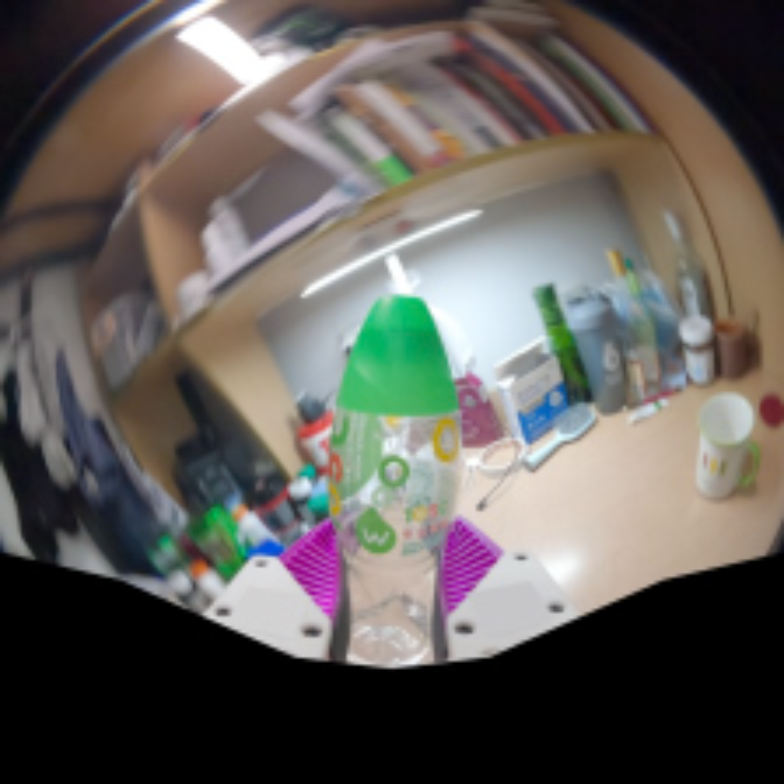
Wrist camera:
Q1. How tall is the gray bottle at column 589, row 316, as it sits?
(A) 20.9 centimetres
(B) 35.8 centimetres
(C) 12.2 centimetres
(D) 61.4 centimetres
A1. (A)

